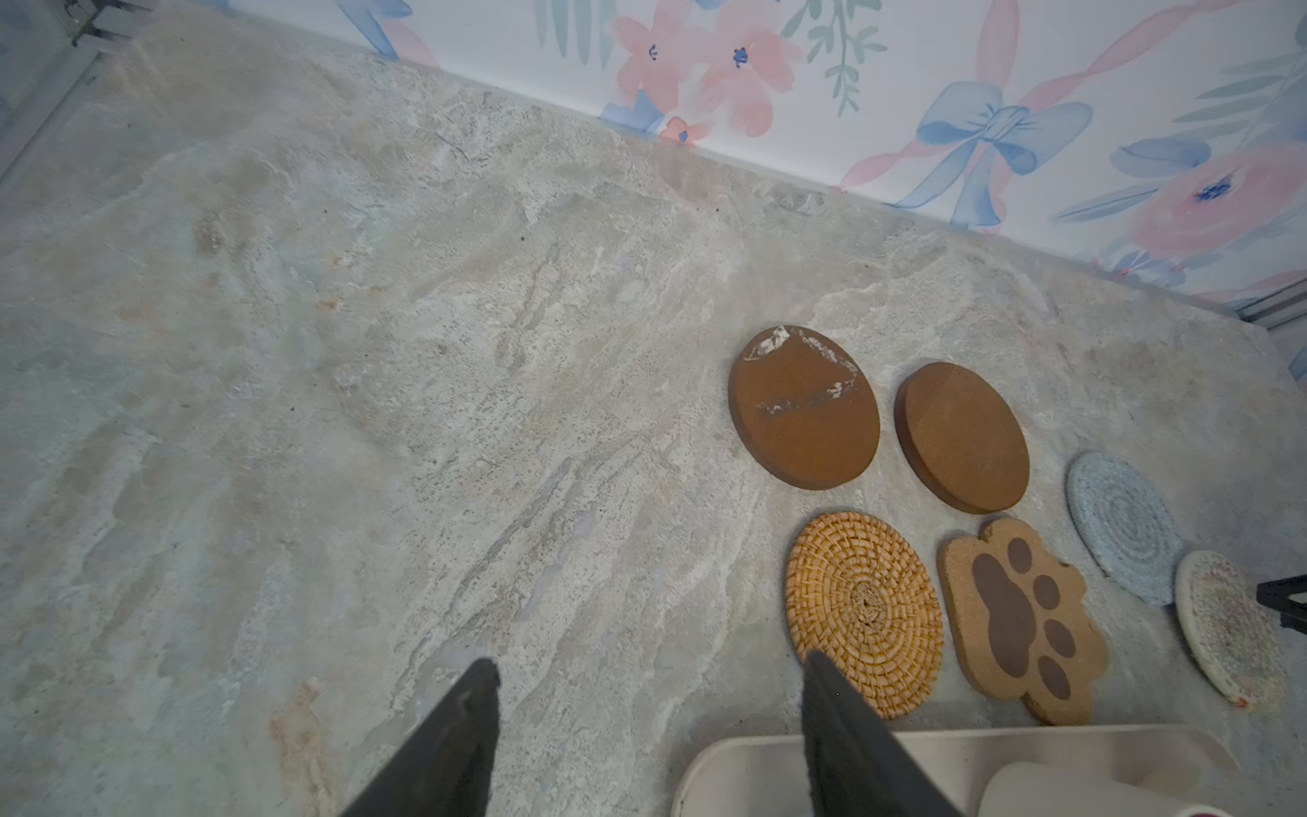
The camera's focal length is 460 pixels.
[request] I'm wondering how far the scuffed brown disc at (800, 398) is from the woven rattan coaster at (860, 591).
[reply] Approx. 11.6 centimetres
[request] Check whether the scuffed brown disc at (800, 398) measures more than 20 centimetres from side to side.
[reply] No
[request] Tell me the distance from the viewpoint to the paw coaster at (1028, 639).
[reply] Approx. 29.5 centimetres
